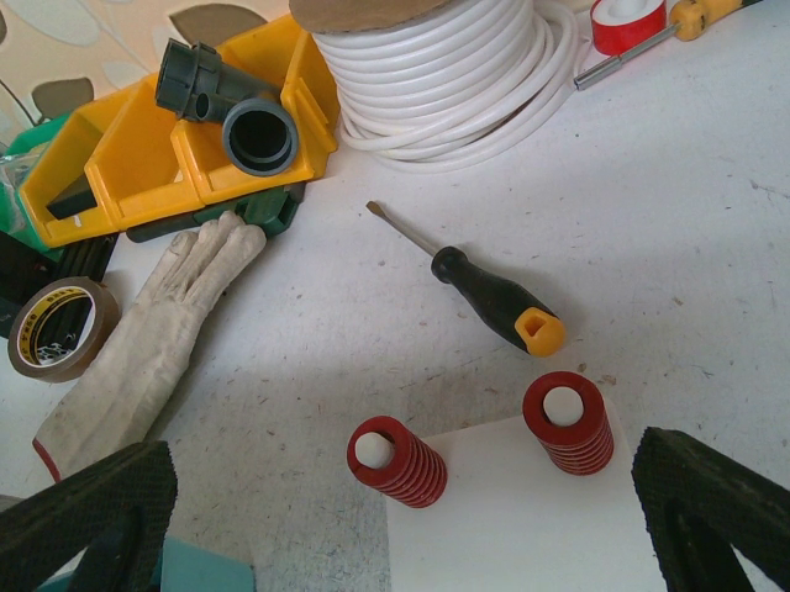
Estimate depth: the small red spring @ [412, 477]. Report lengths in centimetres. Answer in a sentence. -> By my estimate, the small red spring @ [412, 477] is 20.4 cm from the camera.
Set the gripper width for the small red spring @ [412, 477]: how wide is it? Report lengths in centimetres. Answer in a sentence. -> In reality, the small red spring @ [412, 477] is 2.6 cm wide.
Can you see whether the work glove @ [111, 407] or the tape roll @ [64, 290] is farther from the camera? Answer in a sentence. -> Comparing how far the work glove @ [111, 407] and the tape roll @ [64, 290] are from the camera, the farther is the tape roll.
